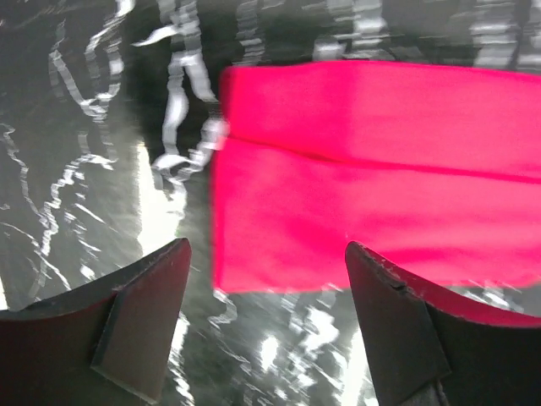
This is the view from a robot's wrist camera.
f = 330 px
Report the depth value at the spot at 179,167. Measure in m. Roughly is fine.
I'd say 0.22 m.
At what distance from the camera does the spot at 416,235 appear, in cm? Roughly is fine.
28 cm or so.
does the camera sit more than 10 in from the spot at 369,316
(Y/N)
N.
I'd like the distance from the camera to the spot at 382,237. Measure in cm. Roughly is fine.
27 cm, roughly.
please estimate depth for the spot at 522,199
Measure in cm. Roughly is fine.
Somewhere near 29 cm.
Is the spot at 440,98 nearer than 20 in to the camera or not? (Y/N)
Y.
